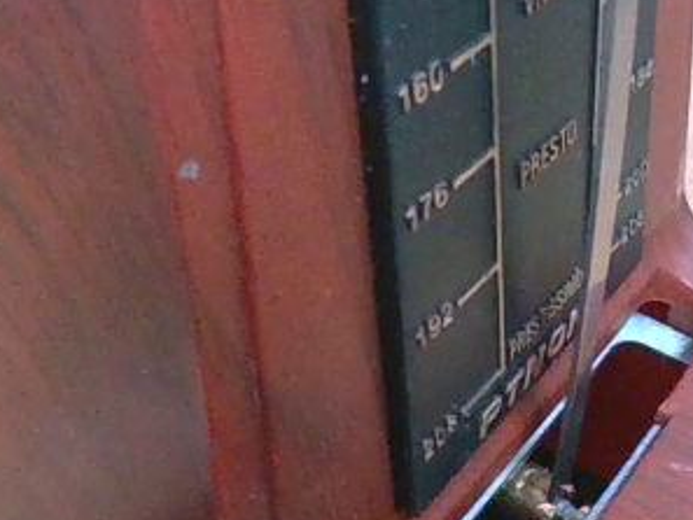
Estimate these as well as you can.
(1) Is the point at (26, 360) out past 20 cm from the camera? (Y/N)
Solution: N
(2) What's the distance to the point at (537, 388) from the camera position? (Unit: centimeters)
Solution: approximately 9.2 cm
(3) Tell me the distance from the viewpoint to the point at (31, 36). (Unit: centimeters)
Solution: approximately 6.0 cm
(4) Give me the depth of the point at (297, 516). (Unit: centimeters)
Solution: approximately 6.8 cm
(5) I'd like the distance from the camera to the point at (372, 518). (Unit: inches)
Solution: approximately 3.0 in
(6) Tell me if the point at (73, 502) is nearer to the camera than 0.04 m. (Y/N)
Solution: N
